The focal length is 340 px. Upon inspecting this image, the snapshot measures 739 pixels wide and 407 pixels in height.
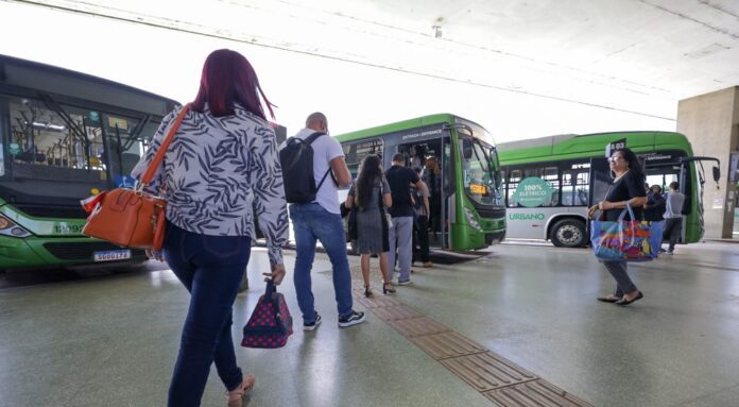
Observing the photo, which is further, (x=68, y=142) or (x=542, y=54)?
(x=542, y=54)

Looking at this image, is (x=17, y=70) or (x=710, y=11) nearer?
(x=17, y=70)

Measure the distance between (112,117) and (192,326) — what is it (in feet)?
18.3

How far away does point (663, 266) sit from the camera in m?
6.50

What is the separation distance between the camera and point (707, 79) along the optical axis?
12977 mm

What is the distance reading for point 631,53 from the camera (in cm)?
1062

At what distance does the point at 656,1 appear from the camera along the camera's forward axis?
7.95m

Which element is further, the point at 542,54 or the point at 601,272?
the point at 542,54

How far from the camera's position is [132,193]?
138cm

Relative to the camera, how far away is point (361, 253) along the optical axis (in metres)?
3.91

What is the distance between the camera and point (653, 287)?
4.74 m

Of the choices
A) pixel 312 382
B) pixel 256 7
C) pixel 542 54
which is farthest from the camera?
pixel 542 54

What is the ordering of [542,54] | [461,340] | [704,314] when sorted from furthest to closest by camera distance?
[542,54], [704,314], [461,340]

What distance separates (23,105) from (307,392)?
18.5 ft

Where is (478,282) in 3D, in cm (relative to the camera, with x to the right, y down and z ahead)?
(160, 116, 505)

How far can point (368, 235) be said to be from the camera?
3869 millimetres

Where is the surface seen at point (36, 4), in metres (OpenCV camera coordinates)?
(-7.35, -4.39, 7.57)

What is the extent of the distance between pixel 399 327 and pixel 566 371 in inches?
52.2

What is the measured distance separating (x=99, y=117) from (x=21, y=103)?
839mm

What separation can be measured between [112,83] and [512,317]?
6.45m

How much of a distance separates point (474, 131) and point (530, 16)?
12.0 feet

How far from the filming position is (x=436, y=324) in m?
3.24

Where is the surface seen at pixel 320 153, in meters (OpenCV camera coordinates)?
(-0.41, -0.42, 2.87)
